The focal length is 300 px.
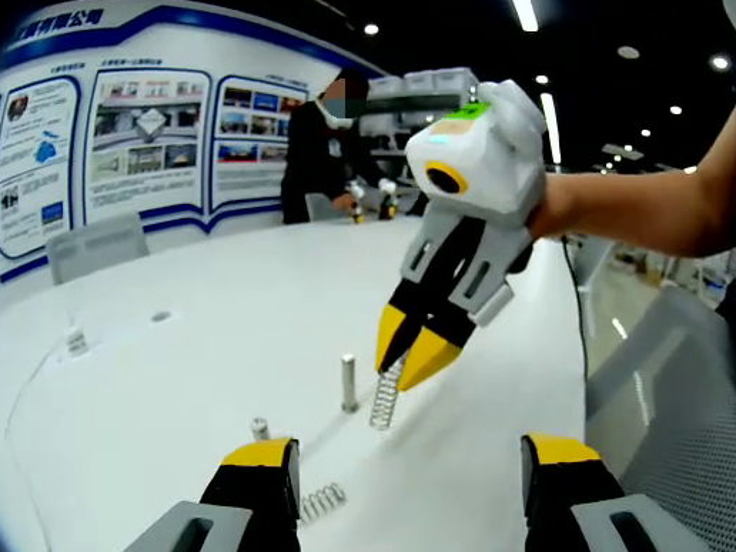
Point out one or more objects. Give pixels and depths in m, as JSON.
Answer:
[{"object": "short pin", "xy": [261, 430], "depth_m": 0.168}, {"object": "person", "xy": [317, 149], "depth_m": 1.402}]

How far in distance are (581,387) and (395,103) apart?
285.9cm

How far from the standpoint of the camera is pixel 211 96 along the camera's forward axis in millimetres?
1771

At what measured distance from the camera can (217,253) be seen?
2.776ft

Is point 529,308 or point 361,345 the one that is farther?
point 529,308

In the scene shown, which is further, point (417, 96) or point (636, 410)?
point (417, 96)

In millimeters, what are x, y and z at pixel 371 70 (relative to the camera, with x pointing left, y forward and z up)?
(34, 3022, 2468)

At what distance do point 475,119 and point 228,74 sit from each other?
8.311ft

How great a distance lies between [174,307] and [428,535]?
52.1 centimetres

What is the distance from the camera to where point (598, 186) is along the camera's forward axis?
185 mm

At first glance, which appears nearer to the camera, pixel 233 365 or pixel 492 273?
pixel 492 273

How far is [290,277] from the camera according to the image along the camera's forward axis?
2.092 feet

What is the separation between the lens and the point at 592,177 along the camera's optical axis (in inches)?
7.48

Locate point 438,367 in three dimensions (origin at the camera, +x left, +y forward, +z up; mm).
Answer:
(-44, 181, -58)

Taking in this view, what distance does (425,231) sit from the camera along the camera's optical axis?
0.215m

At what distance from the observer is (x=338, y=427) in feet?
0.802

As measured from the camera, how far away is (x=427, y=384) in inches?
12.06

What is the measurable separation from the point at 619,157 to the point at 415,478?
19.025ft
